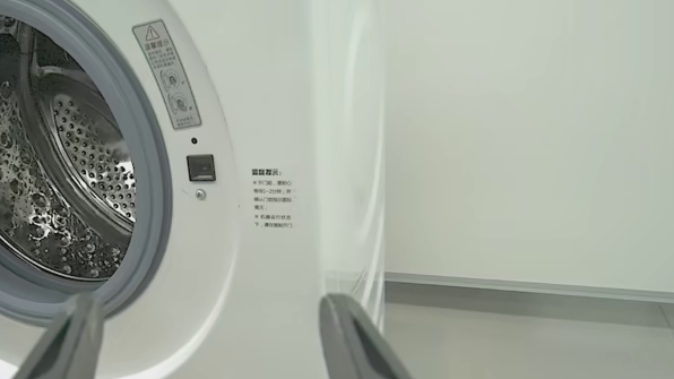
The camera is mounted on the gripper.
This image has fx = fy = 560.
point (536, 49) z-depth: 36.7 in
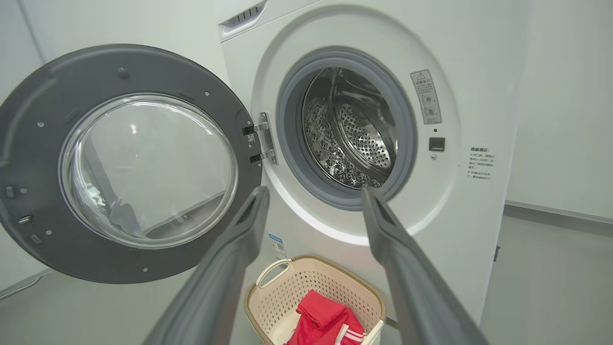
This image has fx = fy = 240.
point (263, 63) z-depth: 19.7 in
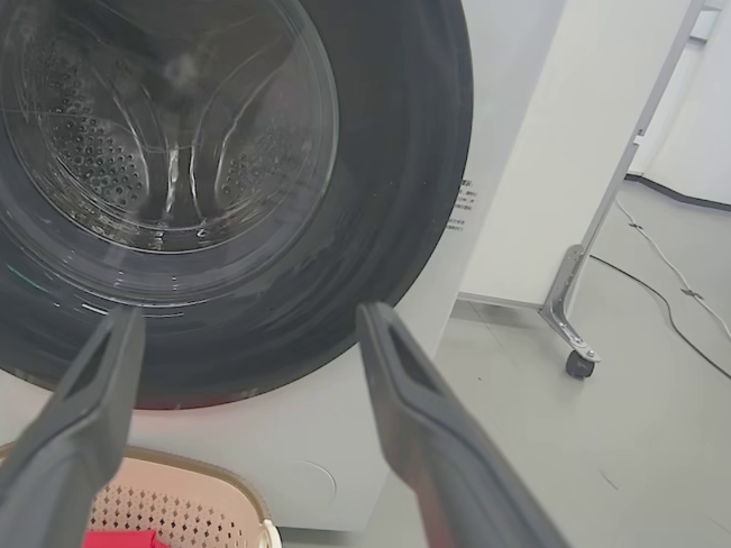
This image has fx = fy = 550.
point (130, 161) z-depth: 17.2 in
